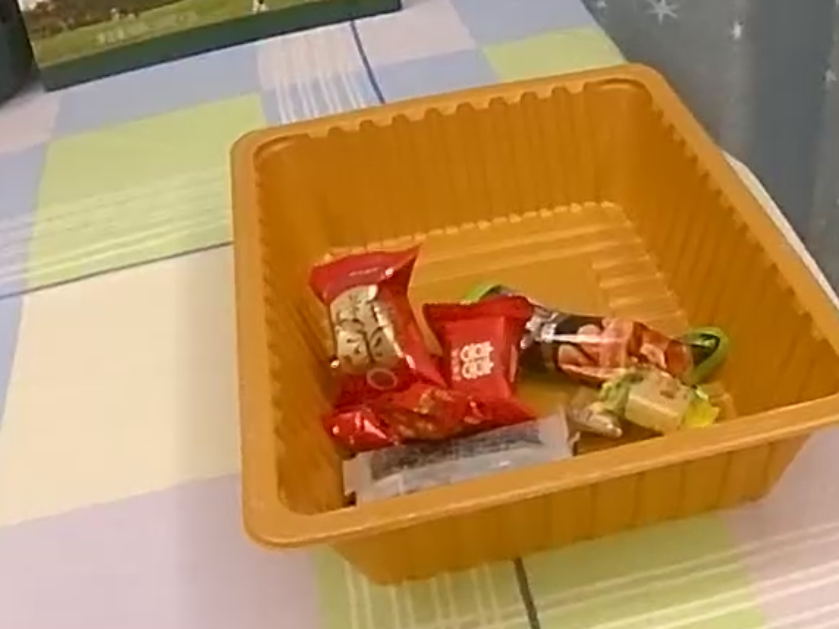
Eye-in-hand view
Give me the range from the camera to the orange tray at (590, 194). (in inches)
22
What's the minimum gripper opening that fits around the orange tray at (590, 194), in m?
0.22
